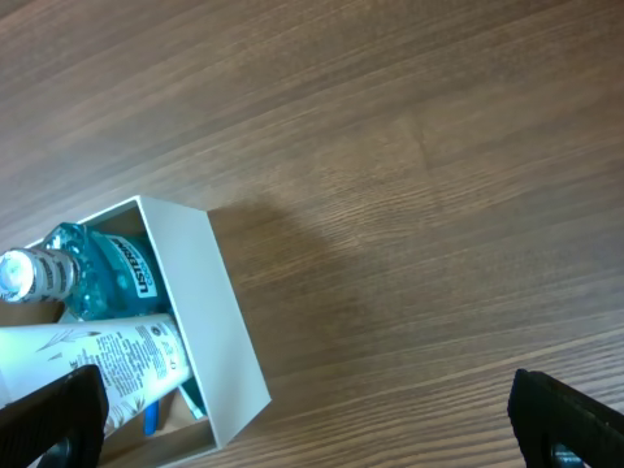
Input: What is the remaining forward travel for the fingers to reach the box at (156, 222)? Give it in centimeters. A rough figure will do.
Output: 21
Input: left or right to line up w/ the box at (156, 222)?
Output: left
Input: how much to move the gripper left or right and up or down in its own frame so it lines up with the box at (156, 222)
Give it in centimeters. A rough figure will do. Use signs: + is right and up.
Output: -12, -5
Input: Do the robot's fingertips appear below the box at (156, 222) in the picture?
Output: yes
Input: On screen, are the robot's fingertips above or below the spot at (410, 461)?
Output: above
